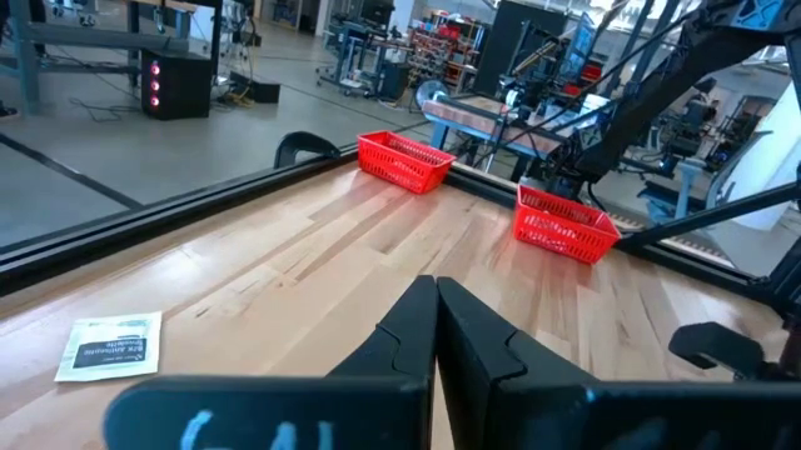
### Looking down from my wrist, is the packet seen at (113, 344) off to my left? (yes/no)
yes

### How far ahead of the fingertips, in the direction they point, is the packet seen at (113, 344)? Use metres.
0.129 m

